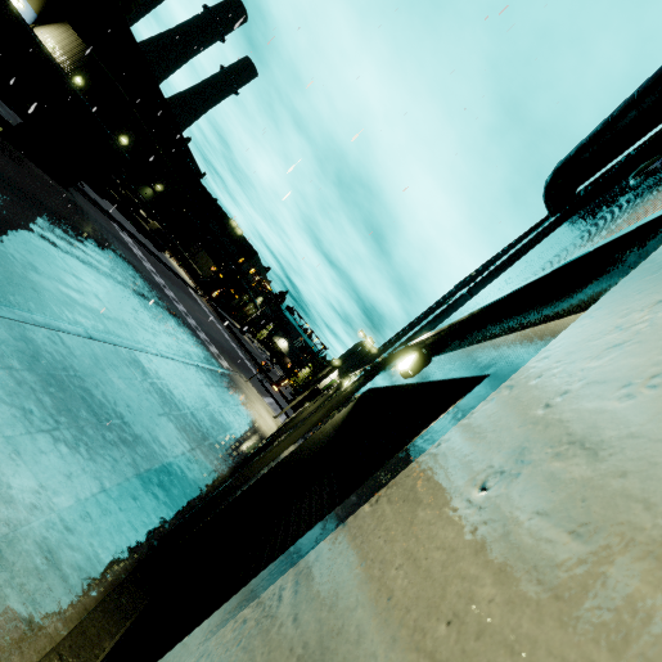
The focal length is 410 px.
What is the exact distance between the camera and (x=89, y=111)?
70.0 ft

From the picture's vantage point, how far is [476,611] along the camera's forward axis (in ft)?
1.52

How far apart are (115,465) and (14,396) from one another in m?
2.02

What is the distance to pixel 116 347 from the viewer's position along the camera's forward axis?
12.1 meters

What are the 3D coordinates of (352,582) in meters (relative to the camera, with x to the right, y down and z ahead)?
(0.04, 0.46, 0.74)

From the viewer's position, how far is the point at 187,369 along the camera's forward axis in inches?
712

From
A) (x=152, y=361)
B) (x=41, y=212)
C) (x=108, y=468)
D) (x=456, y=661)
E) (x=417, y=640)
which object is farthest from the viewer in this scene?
(x=41, y=212)

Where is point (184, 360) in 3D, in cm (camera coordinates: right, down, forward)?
(-654, 136, 1877)

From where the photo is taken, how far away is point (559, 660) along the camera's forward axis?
13.5 inches

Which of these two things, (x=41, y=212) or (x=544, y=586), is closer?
(x=544, y=586)

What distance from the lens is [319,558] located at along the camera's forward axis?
0.97 m

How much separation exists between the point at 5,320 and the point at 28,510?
4.29 metres

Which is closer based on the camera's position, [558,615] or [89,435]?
[558,615]

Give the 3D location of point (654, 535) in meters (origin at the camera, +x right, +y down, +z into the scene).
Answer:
(0.32, 0.20, 0.38)

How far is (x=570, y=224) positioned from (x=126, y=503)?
30.4 ft

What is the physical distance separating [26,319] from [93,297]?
647cm

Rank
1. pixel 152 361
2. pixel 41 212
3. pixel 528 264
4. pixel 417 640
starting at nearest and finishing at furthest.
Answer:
pixel 417 640 < pixel 528 264 < pixel 152 361 < pixel 41 212

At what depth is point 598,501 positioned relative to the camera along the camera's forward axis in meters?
0.48

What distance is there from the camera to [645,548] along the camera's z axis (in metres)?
0.38

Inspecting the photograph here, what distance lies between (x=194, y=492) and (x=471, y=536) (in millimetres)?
10345

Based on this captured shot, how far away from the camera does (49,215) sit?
56.7 feet

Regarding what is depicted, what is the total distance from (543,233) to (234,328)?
242 ft
